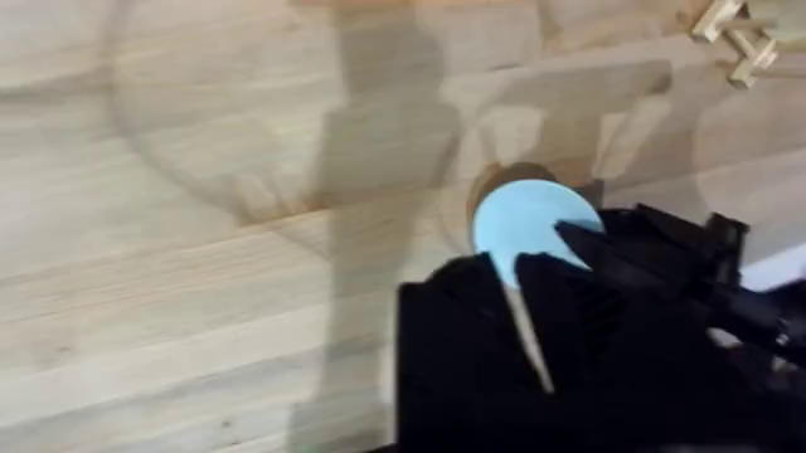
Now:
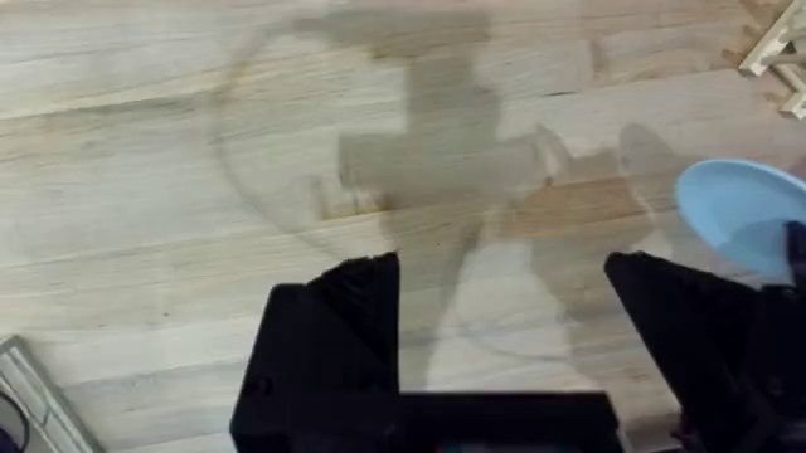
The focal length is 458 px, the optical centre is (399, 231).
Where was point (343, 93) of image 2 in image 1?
[252, 75]
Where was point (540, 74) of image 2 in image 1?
[484, 45]
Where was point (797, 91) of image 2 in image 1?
[747, 57]
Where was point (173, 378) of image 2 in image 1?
[82, 417]
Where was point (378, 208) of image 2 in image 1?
[307, 208]
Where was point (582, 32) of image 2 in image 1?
out of view
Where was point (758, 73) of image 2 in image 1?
[712, 39]
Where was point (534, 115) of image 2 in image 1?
[478, 92]
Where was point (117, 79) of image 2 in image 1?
out of view
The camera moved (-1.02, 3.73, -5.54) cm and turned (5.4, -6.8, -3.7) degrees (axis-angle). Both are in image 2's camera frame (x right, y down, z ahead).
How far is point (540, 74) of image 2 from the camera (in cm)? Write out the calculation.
Same point in image 1: (484, 45)
Lens distortion: small
Without the rotation = (484, 45) rotated by (-5.4, 6.8, 3.7) degrees = (549, 96)
Parallax in y = 96 − 74 = 22 px
Pixels from centre = 96 − 231 = -135 px
Depth = (focal length × move down − pixels from centre × move ahead) / parallax = (458 × 3.73 − (-135) × (-5.54)) / 22 = (1708.34 − 747.9) / 22 = 960.44 / 22 = 43.7 cm
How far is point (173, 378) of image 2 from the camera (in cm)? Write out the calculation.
Same point in image 1: (82, 417)
Lens distortion: small
Without the rotation = (82, 417) rotated by (-5.4, 6.8, 3.7) degrees = (134, 435)
Parallax in y = 435 − 378 = 57 px
Pixels from centre = 435 − 231 = 204 px
Depth = (focal length × move down − pixels from centre × move ahead) / parallax = (458 × 3.73 − 204 × (-5.54)) / 57 = (1708.34 − (-1130.16)) / 57 = 2838.5 / 57 = 49.8 cm
